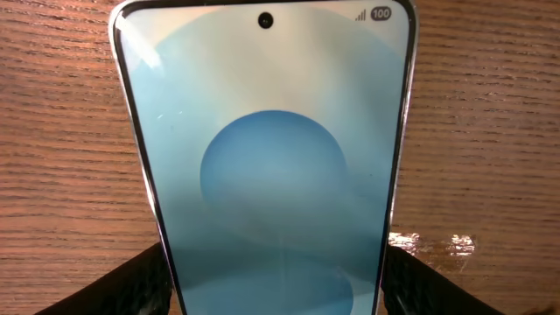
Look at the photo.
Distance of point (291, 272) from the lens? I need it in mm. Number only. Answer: 83
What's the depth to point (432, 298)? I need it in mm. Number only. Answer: 66
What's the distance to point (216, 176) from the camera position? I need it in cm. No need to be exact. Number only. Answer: 7
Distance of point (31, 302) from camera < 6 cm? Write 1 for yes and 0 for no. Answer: 0
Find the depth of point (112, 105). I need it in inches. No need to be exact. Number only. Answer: 3
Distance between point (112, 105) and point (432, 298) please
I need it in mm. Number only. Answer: 95
